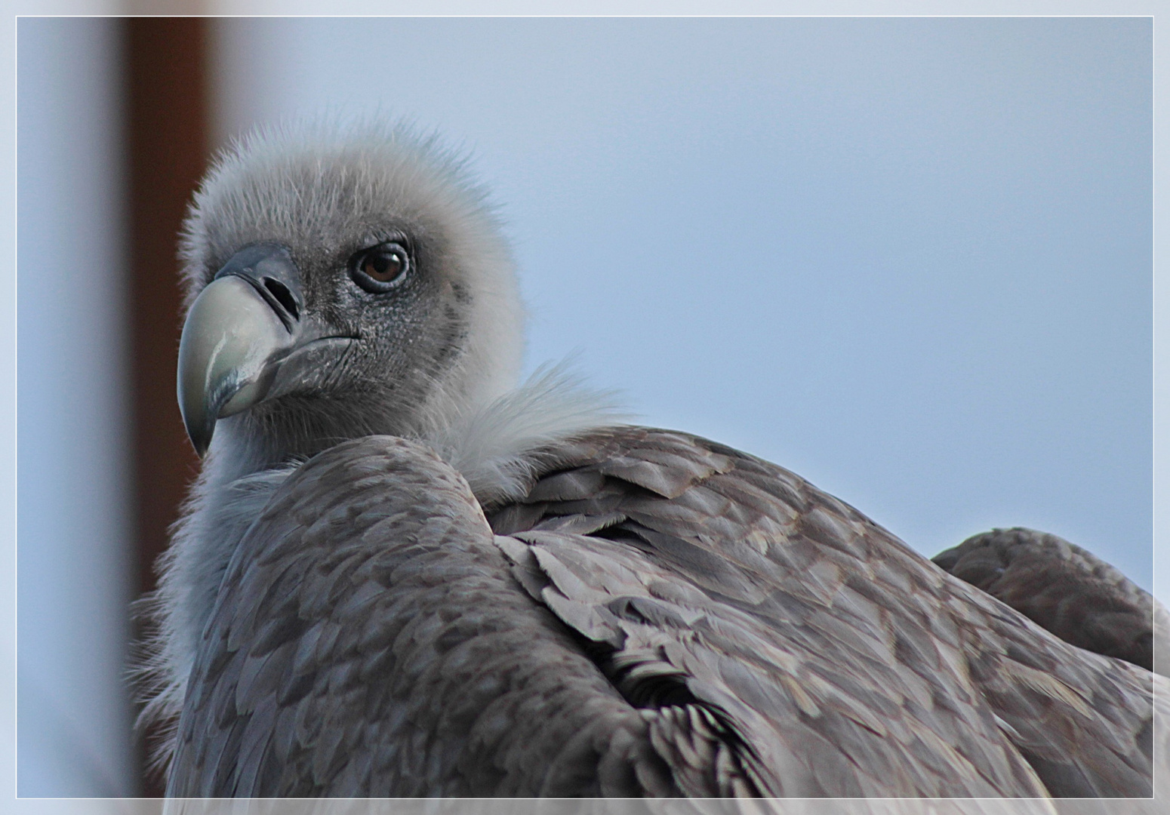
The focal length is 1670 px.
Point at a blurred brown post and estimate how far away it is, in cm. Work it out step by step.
Location: (155, 263)
Opposite edges: (149, 795), (166, 18)
Apparent span = √((166 − 149)² + (795 − 18)²) = 777 px
True span ≈ 75.0 cm
Depth = focal length × true span ÷ apparent span = 1670 × 75.0 ÷ 777 = 161.2 cm
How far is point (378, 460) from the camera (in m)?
1.335
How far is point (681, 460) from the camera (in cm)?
142.6
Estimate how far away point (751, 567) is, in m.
1.323
